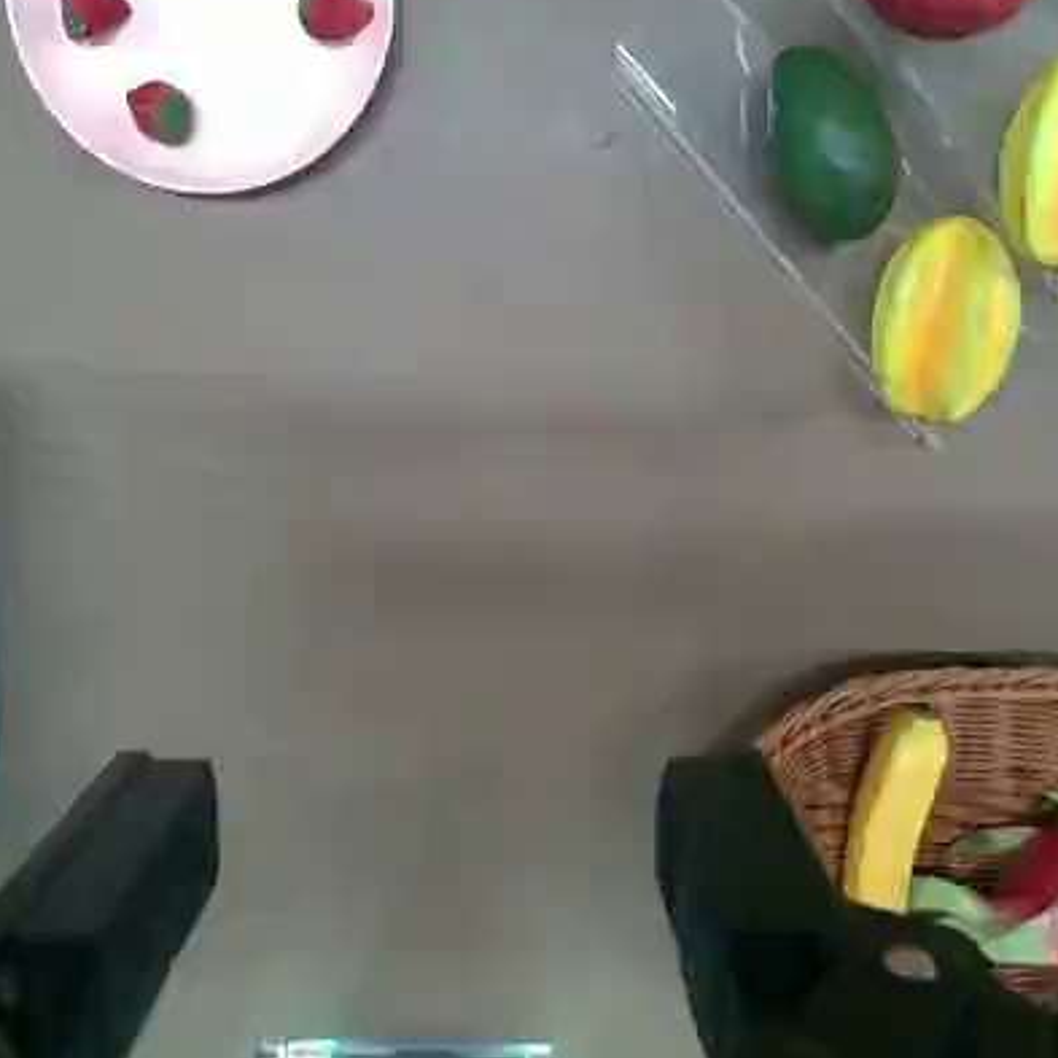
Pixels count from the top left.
How much does the green avocado at pixel (830, 138) measure along its longest side?
Options: 1.4 inches | 2.3 inches | 0.9 inches | 3.7 inches
Answer: 3.7 inches
Could you estimate how far the green avocado at pixel (830, 138) is from the camera?
Options: 19.3 inches | 33.8 inches
Answer: 19.3 inches
What's the grasp width for the green avocado at pixel (830, 138)?
Options: 2.2 inches | 1.1 inches
Answer: 2.2 inches
